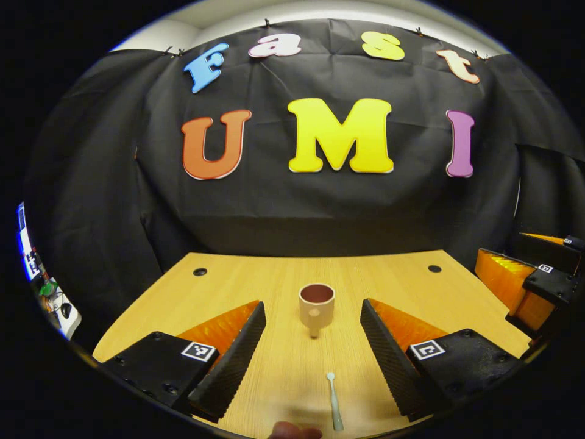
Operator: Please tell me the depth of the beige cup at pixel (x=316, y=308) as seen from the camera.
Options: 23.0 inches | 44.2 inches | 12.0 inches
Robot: 12.0 inches
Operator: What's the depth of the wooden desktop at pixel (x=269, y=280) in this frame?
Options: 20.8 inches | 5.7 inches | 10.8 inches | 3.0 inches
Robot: 20.8 inches
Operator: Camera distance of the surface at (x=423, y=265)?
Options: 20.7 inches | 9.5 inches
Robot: 20.7 inches
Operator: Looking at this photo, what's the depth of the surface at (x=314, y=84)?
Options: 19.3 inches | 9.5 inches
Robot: 19.3 inches
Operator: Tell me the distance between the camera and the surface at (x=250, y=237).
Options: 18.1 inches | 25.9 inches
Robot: 25.9 inches
